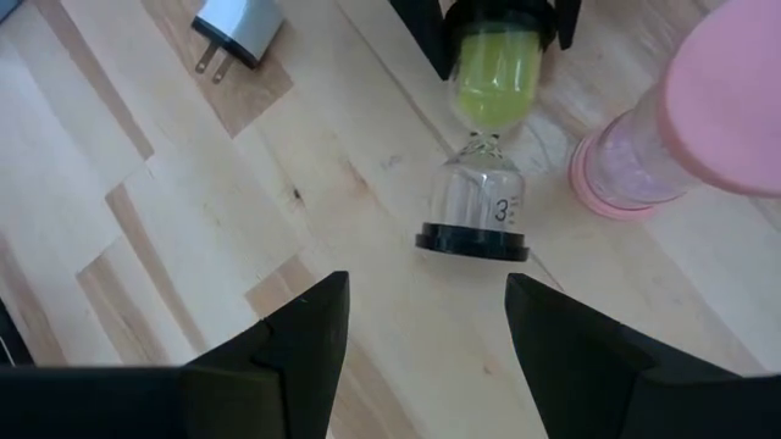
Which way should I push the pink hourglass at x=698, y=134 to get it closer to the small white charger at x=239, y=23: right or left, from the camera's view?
Left
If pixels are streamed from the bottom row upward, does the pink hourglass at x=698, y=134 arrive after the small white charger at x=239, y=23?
No
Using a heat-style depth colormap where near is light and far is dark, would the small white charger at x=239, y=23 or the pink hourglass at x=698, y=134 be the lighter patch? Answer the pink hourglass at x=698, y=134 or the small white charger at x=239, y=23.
The pink hourglass
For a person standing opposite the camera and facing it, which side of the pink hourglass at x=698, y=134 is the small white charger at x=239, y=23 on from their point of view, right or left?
Right
